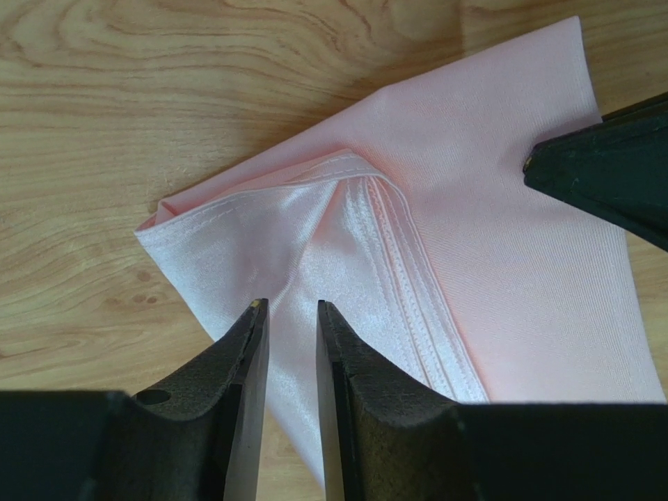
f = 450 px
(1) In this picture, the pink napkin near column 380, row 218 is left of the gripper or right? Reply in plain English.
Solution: From what I can see, right.
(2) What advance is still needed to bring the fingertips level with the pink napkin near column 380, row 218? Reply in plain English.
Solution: Close to 3.9 cm.
